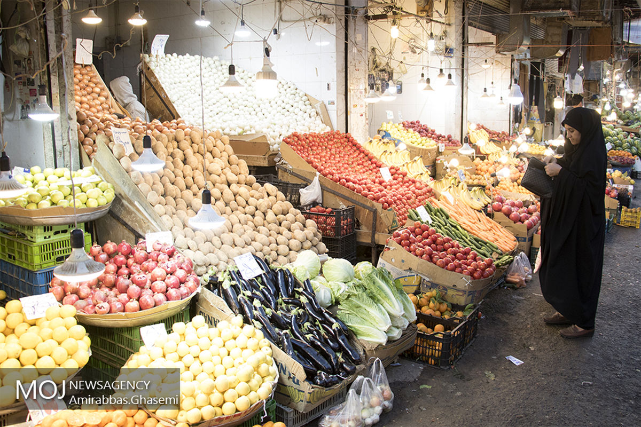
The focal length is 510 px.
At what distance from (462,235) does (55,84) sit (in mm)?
4991

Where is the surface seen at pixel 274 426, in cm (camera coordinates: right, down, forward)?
(-28, 129, 308)

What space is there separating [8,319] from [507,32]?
45.0 ft

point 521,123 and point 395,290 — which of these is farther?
point 521,123

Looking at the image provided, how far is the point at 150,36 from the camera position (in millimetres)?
12641

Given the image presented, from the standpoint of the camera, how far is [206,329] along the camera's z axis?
138 inches

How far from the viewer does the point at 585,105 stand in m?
21.8

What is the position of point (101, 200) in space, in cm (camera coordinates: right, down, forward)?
(-187, -11, 434)

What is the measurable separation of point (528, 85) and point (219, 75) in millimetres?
12204

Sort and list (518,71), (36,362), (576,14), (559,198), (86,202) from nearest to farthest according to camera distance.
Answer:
(36,362)
(86,202)
(559,198)
(576,14)
(518,71)

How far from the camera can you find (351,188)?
7.14 meters

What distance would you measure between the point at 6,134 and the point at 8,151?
17cm

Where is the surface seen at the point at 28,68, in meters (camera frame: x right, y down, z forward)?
(-2.91, -1.45, 5.09)

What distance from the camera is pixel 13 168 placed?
467 centimetres

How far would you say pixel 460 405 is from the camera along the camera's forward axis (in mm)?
3945

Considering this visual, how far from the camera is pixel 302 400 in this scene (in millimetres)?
3371

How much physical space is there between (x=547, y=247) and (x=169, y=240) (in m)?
3.79

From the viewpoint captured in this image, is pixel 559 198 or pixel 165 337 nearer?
pixel 165 337

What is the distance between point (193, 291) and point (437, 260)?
2766mm

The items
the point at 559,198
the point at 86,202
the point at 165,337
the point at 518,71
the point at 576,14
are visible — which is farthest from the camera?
the point at 518,71

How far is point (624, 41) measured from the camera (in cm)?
2306

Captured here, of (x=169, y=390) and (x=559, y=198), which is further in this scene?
(x=559, y=198)

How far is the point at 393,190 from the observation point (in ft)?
25.0
